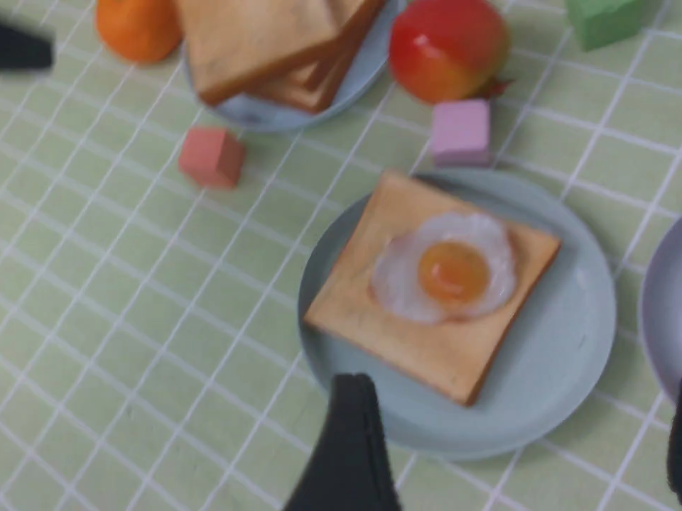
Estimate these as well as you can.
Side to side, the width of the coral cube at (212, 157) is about 4.7 cm.
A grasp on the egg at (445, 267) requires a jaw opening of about 8.4 cm.
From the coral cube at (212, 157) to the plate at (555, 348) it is 26.8 cm.
